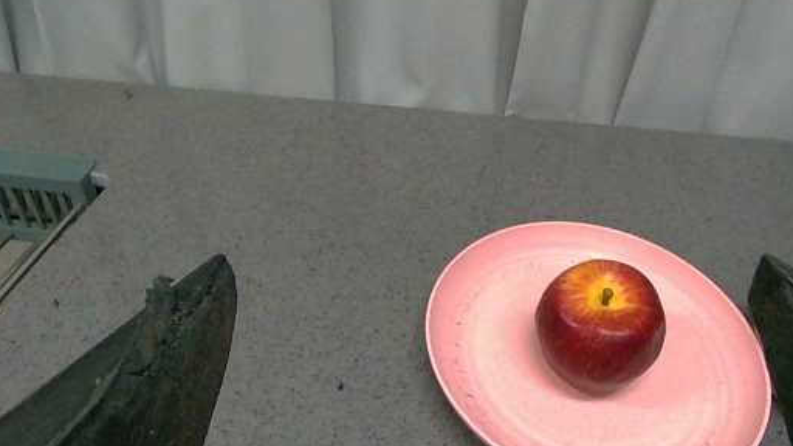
The side of the gripper that the apple is on is the right.
Taken left-right from the claw, the plate seen at (655, 440) is located 13.1 cm right.
To line up on the apple, the camera view shows the gripper should go down.
